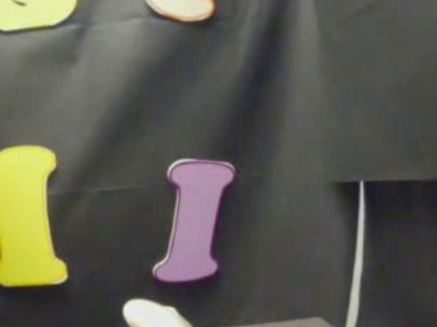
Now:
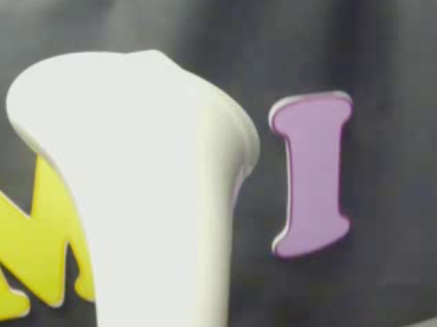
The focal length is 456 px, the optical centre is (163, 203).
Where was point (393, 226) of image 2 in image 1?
[253, 272]
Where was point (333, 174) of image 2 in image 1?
[210, 225]
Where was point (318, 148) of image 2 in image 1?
[202, 202]
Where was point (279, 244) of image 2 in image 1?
[158, 270]
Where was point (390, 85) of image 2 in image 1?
[270, 162]
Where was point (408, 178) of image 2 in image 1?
[268, 233]
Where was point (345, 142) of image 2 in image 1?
[224, 201]
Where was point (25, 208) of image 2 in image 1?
out of view
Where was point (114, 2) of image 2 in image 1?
[78, 59]
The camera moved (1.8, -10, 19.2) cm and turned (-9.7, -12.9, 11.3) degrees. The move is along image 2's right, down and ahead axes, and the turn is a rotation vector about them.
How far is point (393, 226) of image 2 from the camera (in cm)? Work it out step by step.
Match in image 1: (253, 272)
Lens distortion: too large to triangulate
Depth ≈ 71.5 cm
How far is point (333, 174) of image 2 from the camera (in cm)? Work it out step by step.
Match in image 1: (210, 225)
Lens distortion: too large to triangulate
Depth ≈ 70.1 cm
